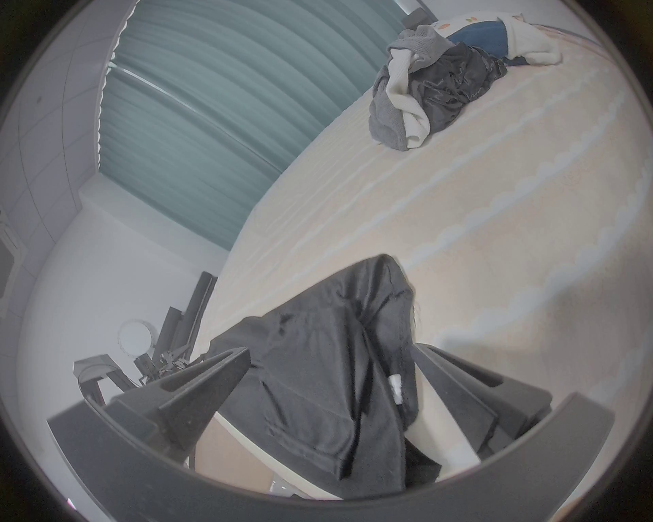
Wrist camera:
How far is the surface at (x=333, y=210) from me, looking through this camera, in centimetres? 30.7 cm
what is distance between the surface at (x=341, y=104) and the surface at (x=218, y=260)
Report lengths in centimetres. 246.9 cm
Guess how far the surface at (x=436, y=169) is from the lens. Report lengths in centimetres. 17.3 cm
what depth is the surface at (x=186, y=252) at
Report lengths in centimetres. 205.7 cm
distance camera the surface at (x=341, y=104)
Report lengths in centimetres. 109.4 cm
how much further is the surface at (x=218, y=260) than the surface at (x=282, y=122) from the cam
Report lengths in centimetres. 116.8 cm
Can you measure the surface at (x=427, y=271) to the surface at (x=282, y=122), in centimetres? 165.0 cm
